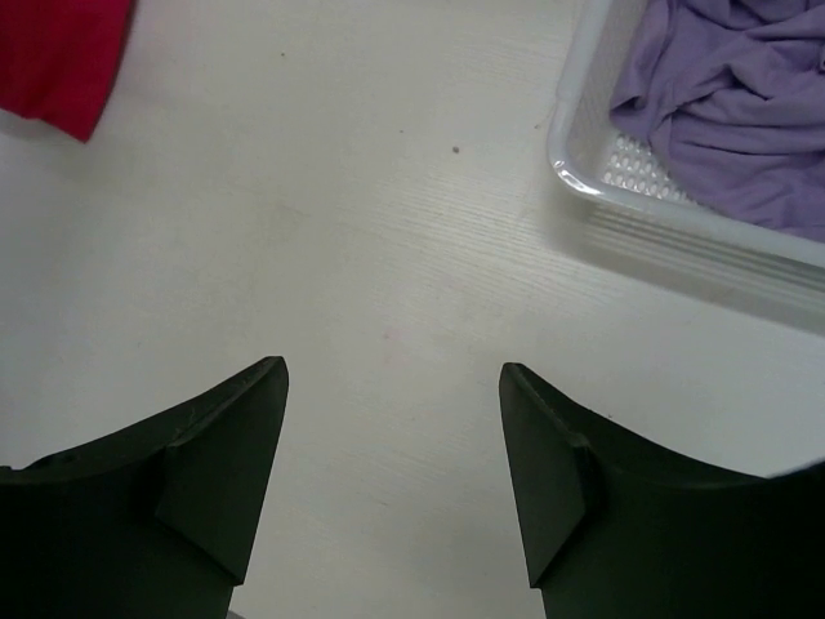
How far from the camera would you say the lavender t-shirt at (735,90) is?
A. 0.234 m
B. 0.378 m
Answer:
B
After going 0.2 m forward, am I still short of the white basket at (672,221)?
A. Yes
B. No
Answer:
B
In which direction and by how much should the end effector translate sideways to align with the lavender t-shirt at (735,90)?
A. 0.249 m right
B. 0.249 m left
Answer:
A
Does the end effector need a leftward or rightward shift to align with the white basket at (672,221)?
A. left
B. right
Answer:
B
